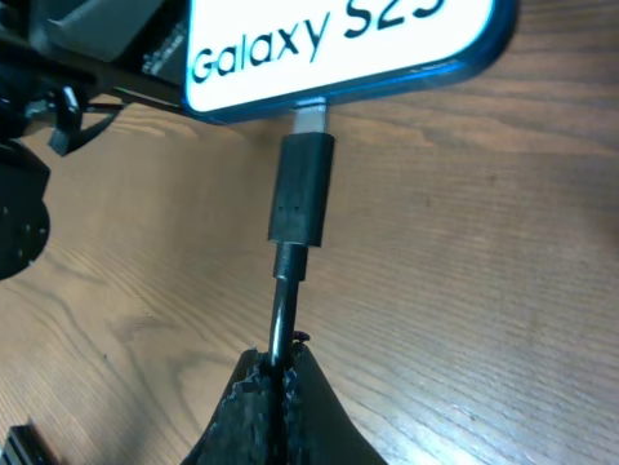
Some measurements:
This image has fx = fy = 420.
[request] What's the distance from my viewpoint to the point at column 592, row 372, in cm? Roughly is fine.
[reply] 20 centimeters
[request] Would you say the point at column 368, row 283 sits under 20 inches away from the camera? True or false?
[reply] true
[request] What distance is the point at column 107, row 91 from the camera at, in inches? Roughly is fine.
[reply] 5 inches
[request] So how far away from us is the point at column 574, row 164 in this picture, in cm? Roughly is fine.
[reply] 23 centimeters
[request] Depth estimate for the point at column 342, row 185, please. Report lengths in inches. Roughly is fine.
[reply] 12 inches
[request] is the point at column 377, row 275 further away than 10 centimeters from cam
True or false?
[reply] true
